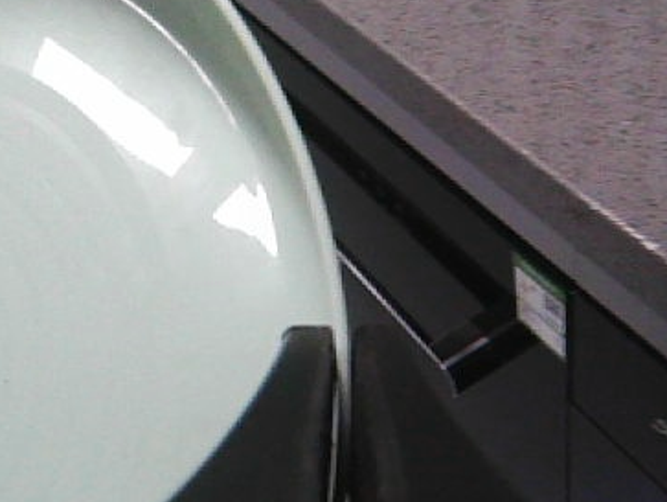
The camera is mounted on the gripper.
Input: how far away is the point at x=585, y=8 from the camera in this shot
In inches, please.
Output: Around 20.1 in.
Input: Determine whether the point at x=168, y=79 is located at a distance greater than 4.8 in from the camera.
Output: yes
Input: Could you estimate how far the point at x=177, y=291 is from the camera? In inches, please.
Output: The depth is 6.2 in.
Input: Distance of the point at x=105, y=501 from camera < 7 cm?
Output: no
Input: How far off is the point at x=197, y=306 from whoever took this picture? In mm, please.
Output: Roughly 157 mm.
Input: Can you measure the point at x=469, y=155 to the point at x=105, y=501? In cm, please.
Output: About 37.3 cm.
